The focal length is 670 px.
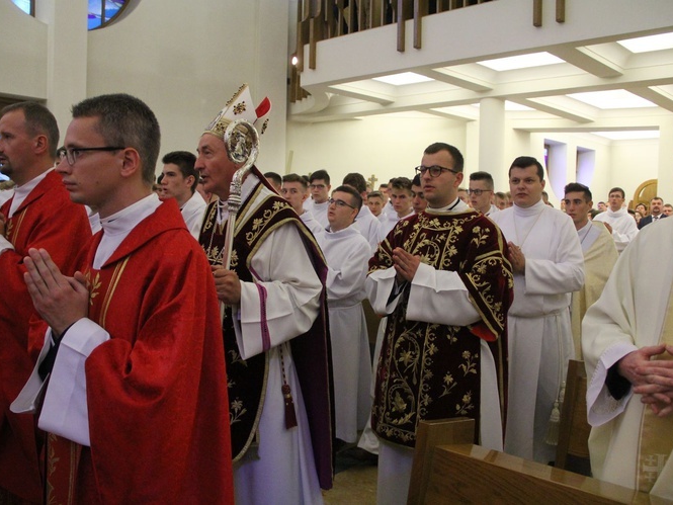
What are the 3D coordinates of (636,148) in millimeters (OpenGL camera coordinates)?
(11467, 3991, -25425)

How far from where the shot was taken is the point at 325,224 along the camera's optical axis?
873cm

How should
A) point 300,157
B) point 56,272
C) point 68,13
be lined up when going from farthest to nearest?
point 300,157
point 68,13
point 56,272

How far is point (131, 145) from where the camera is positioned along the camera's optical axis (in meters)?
2.16

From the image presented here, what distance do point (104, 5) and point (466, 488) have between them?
13.8 meters

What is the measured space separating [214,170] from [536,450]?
124 inches

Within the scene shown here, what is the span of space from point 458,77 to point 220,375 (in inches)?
442

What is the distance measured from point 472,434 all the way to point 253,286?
116 cm

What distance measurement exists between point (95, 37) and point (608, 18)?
30.0 feet

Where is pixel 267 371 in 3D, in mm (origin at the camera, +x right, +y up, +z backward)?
(-307, -534, -3011)

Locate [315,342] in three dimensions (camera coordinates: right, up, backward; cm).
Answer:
(-10, -42, -315)

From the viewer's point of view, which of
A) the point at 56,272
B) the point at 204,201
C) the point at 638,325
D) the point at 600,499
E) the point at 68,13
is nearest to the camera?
the point at 600,499

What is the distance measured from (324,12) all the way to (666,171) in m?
8.88

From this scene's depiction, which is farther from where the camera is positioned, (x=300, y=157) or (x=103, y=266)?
(x=300, y=157)

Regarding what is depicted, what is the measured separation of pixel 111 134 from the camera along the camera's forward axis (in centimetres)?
213

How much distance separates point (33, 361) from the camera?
283cm

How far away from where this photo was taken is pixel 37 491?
3.09m

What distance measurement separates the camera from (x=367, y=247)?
559 cm

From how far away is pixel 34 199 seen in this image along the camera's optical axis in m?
3.16

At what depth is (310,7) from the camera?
1417 centimetres

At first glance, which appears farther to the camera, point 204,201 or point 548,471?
point 204,201

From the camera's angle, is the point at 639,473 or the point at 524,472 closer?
the point at 524,472

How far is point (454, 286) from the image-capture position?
3528 millimetres
